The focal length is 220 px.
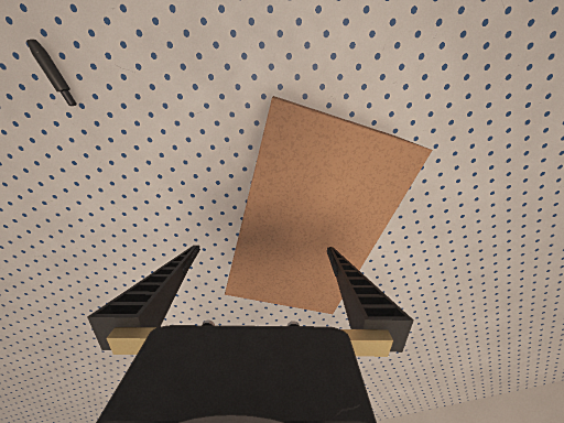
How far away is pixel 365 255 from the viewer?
0.627 ft

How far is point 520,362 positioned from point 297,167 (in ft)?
1.79

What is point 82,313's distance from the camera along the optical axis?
30.0 centimetres

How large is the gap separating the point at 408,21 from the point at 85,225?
0.34 m

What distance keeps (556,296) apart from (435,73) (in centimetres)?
36.2

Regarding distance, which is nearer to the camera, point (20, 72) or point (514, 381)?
point (20, 72)

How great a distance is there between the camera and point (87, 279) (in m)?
0.27

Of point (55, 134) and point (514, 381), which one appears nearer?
point (55, 134)

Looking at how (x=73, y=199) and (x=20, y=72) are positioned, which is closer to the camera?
(x=20, y=72)

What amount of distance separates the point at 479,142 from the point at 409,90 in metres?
0.09

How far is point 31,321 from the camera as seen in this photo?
1.002 feet

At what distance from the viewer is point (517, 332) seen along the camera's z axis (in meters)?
0.34

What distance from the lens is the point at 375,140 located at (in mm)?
145

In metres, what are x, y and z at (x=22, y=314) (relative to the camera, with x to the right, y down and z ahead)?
(-0.349, 0.139, 0.299)

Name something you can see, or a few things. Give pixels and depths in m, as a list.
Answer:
- plug [51,71]: 0.162 m
- box [316,204]: 0.167 m

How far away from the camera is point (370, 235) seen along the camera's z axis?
7.14 inches

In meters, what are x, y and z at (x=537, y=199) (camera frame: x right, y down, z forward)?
(0.264, -0.012, 0.230)

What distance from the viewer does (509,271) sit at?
278mm
